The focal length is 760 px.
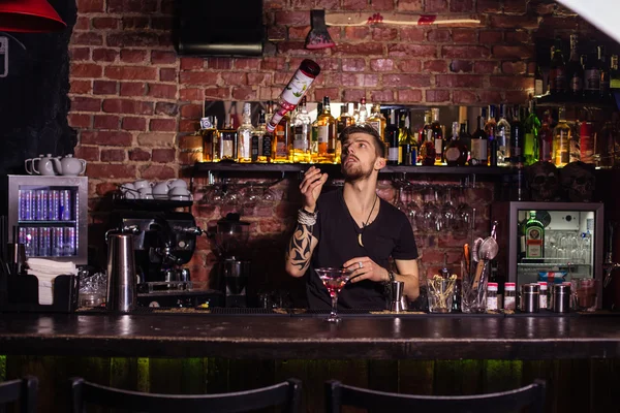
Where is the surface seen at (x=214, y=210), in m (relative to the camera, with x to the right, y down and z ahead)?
(-0.55, 0.02, 4.36)

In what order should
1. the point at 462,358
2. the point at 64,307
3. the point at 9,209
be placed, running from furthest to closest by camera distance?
the point at 9,209 → the point at 64,307 → the point at 462,358

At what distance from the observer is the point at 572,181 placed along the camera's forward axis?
13.4 ft

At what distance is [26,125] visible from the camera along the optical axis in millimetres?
4348

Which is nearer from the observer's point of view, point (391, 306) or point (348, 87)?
point (391, 306)

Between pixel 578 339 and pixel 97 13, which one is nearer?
pixel 578 339

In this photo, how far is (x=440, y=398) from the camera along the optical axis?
1.64 metres

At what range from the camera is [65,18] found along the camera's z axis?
4320 mm

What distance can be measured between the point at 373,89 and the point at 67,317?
244 centimetres

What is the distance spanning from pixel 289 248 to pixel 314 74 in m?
0.77

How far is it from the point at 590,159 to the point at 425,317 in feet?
7.17

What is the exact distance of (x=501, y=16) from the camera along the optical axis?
4.47 metres

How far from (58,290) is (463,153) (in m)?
2.41

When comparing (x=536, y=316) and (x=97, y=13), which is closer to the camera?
(x=536, y=316)

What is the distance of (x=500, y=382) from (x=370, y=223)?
56.0 inches

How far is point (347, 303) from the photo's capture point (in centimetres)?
346

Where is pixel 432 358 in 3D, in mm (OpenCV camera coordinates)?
(341, 424, 2125)

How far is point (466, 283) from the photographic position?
9.07ft

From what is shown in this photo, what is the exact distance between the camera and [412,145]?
4.27 metres

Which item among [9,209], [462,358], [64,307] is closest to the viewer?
[462,358]

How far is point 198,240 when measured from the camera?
4.34m

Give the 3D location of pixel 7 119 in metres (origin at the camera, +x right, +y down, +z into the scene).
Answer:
(-1.72, -0.50, 4.34)

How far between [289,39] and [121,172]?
123 centimetres
